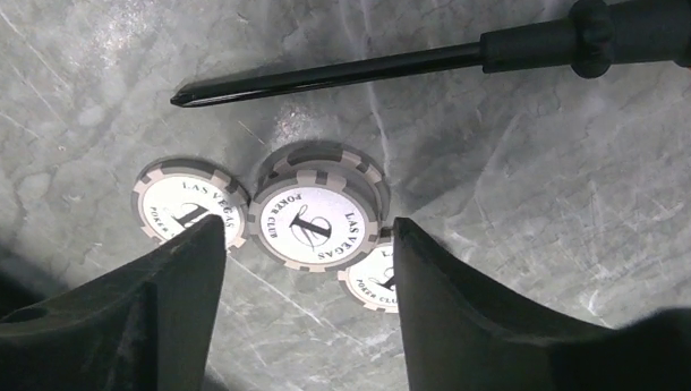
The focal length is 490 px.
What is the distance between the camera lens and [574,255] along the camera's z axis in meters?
0.167

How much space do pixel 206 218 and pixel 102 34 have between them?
5.6 cm

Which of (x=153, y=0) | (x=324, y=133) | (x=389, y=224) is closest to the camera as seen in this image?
(x=153, y=0)

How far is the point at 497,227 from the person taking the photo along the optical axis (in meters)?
0.161

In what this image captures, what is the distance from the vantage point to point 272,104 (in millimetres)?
134

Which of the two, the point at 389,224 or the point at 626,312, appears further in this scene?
the point at 626,312

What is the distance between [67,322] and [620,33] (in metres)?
0.113

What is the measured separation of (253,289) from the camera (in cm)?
18.7

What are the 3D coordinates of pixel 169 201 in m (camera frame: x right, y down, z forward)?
(-0.057, 0.002, 0.156)

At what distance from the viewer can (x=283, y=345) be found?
210mm

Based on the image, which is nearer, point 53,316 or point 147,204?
point 53,316

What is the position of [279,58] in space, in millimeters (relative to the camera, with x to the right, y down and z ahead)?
(-17, -36, 125)

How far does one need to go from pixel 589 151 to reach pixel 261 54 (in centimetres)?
9.5

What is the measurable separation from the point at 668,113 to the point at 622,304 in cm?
8.0

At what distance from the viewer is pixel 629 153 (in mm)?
140

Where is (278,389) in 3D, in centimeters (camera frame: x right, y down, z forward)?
(-3.2, 9.0, 23.3)

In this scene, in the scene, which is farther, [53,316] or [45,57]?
[45,57]

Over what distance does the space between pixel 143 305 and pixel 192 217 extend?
0.079 m

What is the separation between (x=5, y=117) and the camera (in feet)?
0.460

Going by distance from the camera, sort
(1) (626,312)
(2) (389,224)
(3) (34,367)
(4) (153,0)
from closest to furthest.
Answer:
(3) (34,367), (4) (153,0), (2) (389,224), (1) (626,312)

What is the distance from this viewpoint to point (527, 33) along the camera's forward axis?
0.107 metres

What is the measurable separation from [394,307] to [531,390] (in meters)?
0.136

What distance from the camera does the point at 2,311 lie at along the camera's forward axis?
7.08 inches
